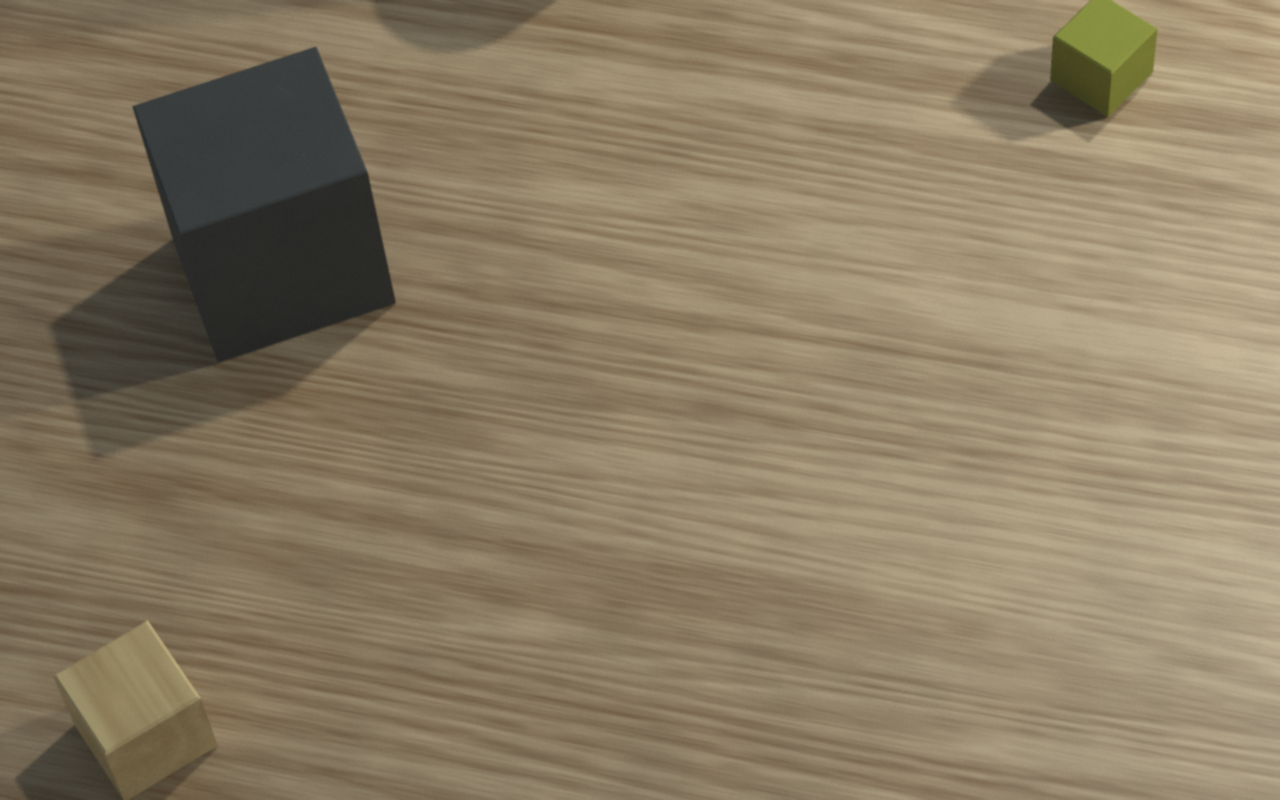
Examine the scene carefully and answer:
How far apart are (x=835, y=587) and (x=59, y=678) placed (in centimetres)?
31.3

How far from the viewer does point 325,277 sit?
146.2 cm

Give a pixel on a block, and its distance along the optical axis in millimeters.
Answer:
(136,710), 1347 millimeters

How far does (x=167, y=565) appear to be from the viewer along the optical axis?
143.1cm

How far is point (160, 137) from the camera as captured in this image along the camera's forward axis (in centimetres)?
143.0

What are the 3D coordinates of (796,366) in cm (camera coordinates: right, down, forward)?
(6.6, -1.4, 146.5)

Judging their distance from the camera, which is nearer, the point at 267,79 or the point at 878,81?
the point at 267,79

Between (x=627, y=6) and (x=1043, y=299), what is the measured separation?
0.25m

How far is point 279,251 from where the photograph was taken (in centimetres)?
143.6

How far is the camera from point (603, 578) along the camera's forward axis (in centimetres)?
141.5

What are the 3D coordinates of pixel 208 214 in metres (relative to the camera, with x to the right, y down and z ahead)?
(-0.176, -0.076, 1.407)

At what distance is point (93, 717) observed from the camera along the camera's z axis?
1346mm

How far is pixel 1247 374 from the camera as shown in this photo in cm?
144.9

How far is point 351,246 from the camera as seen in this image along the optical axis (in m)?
1.45

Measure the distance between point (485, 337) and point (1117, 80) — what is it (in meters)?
0.30

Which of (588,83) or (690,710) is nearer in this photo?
(690,710)

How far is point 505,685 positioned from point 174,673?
134mm

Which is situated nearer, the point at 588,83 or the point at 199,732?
the point at 199,732
